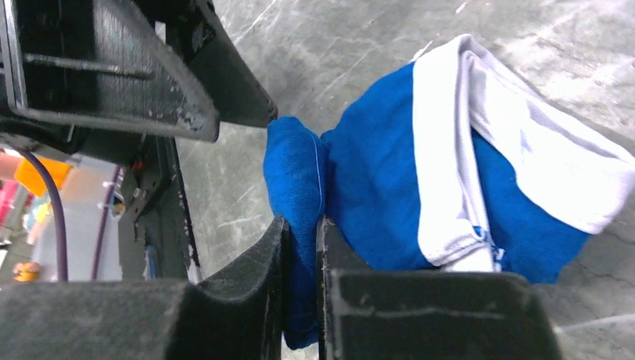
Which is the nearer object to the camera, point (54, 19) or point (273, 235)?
point (273, 235)

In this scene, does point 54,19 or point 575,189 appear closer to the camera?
point 575,189

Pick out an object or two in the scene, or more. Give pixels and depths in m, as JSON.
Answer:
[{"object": "blue underwear", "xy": [368, 174], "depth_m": 0.142}]

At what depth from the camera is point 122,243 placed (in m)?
0.376

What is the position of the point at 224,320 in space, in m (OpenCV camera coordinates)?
(-0.013, 0.020, 0.048)

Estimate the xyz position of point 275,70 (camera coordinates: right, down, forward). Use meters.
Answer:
(-0.032, -0.085, 0.263)

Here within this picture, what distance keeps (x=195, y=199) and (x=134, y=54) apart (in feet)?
0.578

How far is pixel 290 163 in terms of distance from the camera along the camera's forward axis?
0.142m

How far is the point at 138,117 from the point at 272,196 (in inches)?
2.60

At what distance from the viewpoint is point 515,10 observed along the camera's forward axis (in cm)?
14.2

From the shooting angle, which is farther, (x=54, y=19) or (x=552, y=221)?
(x=54, y=19)

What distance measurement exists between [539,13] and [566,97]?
0.132 ft

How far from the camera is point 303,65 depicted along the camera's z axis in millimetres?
239

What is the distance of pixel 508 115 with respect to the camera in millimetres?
115

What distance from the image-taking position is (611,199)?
0.083 meters

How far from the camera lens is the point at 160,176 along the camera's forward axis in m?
0.336

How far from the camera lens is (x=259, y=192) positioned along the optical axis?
0.233m

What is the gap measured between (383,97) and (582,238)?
86 mm
